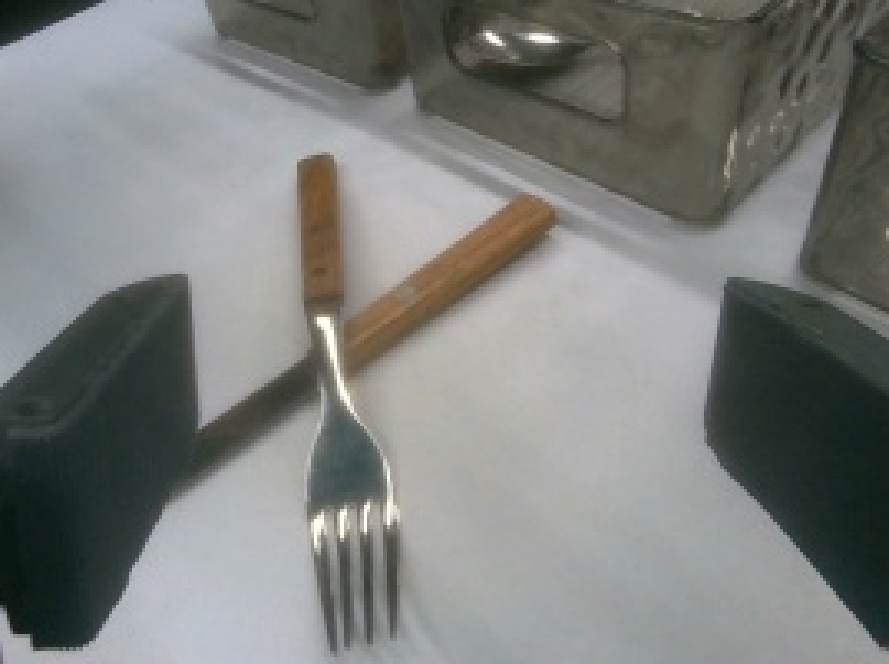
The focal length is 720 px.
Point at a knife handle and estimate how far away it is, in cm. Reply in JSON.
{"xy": [507, 236], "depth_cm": 24.5}
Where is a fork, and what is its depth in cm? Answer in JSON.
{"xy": [348, 497], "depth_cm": 19.6}
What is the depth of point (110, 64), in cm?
43.2
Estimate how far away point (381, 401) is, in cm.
22.1
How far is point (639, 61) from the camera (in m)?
0.22
